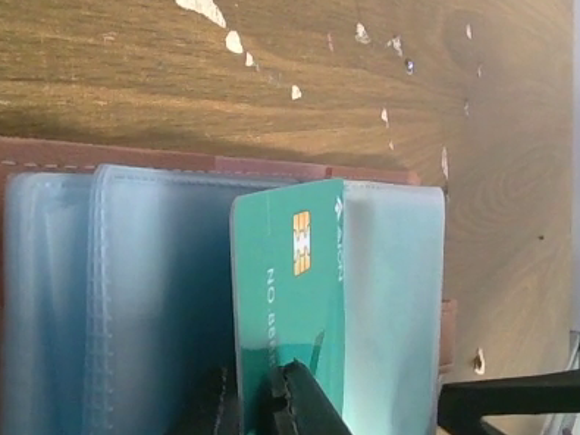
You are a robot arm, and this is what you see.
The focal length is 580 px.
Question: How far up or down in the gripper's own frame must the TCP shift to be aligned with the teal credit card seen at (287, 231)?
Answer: 23 millimeters up.

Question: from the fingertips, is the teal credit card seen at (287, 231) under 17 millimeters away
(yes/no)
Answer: No.

